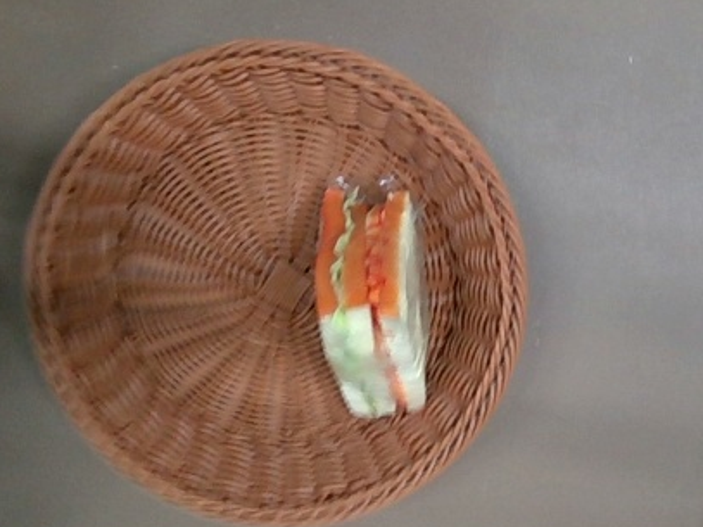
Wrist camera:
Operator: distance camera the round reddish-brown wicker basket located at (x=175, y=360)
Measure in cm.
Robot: 44.6
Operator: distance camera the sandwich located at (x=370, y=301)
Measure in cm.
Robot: 32.6
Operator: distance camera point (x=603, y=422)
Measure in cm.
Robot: 46.4
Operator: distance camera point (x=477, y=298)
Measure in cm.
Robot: 41.8
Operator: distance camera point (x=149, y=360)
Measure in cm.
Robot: 44.5
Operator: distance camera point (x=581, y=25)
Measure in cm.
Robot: 41.9
